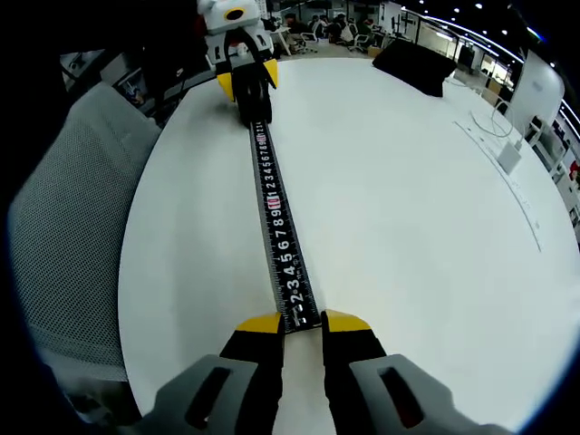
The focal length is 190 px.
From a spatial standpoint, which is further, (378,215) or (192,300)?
(378,215)

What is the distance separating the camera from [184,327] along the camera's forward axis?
121 mm

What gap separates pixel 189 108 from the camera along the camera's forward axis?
324 millimetres

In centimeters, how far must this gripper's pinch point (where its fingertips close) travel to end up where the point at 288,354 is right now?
3.4

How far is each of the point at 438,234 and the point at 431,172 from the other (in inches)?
3.25

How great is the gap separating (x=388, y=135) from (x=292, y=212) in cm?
16.9

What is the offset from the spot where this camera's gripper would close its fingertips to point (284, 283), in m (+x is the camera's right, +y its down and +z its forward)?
(-0.013, -0.020, 0.005)

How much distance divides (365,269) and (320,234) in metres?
0.046

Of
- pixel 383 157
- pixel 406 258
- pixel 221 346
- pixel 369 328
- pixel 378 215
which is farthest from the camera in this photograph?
pixel 383 157

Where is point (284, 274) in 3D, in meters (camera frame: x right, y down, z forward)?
(-0.009, 0.036, 0.134)

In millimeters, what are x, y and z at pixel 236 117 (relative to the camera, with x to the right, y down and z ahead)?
(-97, -168, 262)

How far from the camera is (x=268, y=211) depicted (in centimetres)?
15.6

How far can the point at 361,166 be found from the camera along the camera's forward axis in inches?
7.40

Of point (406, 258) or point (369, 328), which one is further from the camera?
point (406, 258)

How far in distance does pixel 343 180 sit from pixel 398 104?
0.234m

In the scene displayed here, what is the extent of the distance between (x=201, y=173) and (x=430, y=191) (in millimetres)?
258

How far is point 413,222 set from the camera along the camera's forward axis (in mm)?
152

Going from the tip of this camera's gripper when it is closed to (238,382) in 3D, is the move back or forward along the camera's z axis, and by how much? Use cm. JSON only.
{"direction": "back", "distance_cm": 8.3}

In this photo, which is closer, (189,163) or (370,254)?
(370,254)

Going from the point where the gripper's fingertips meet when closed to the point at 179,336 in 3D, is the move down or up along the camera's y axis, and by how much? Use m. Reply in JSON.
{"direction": "down", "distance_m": 0.032}

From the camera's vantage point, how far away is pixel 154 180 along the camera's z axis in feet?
0.691

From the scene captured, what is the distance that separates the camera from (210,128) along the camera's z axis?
0.839 ft

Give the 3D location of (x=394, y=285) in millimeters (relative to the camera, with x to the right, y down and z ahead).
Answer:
(74, 48, 128)

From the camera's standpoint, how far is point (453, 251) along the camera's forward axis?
5.27 inches

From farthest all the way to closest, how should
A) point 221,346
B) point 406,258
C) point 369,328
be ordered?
point 406,258 > point 221,346 > point 369,328

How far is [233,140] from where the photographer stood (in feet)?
0.747

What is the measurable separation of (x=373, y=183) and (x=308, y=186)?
0.064 m
